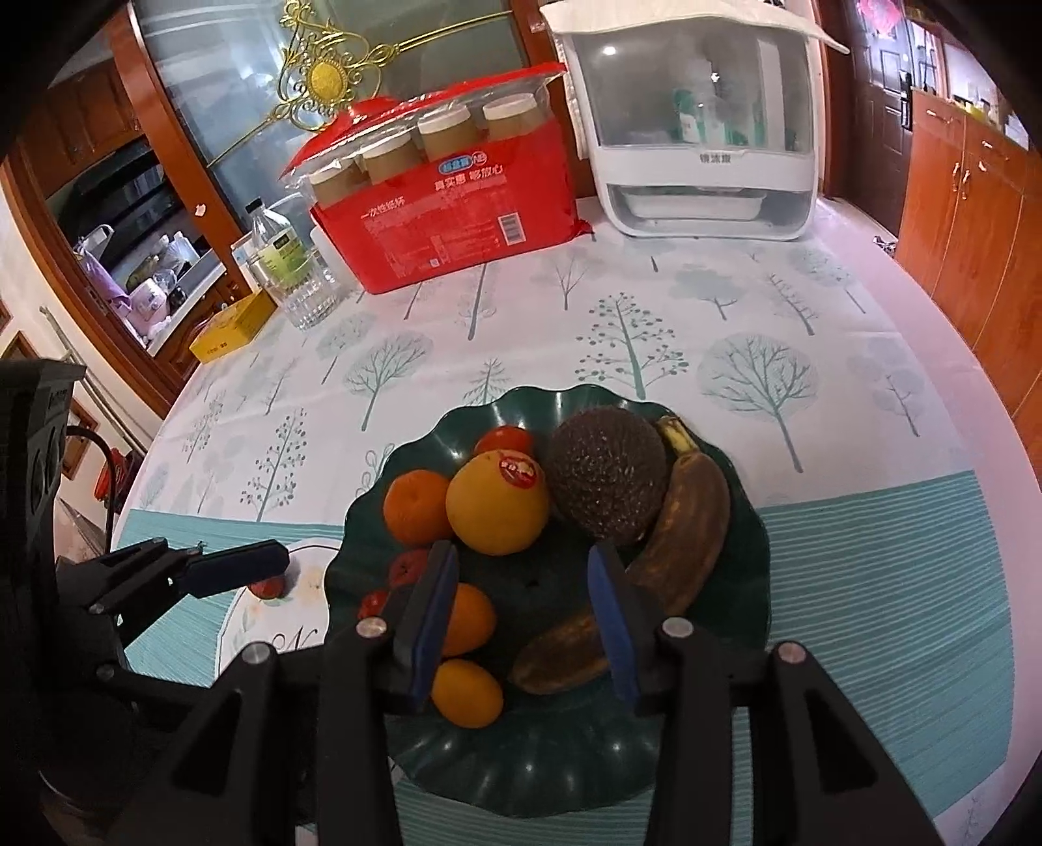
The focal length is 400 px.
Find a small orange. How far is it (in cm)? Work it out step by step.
Location: (414, 504)
Endpoints: (414, 470), (419, 545)
Apparent size = sqrt((419 - 414)^2 + (545 - 470)^2) = 75 px
True size ≈ 4.3 cm
Depth = focal length * true size / apparent size = 400 * 4.3 / 75 = 22.9 cm
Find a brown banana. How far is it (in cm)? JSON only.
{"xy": [675, 565], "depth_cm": 15.9}
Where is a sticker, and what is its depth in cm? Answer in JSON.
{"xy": [519, 471], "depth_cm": 19.1}
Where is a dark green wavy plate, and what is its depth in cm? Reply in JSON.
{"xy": [573, 750], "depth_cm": 13.7}
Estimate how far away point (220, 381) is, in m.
0.490
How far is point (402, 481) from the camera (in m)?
0.223
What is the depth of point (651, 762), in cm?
12.0
